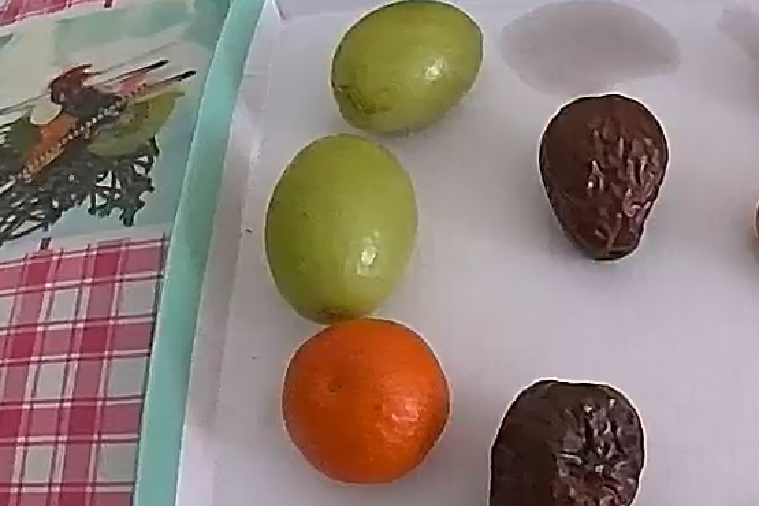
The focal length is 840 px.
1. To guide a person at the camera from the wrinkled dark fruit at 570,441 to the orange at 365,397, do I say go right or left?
Left.
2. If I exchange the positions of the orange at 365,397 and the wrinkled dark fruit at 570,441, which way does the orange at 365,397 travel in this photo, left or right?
Right.
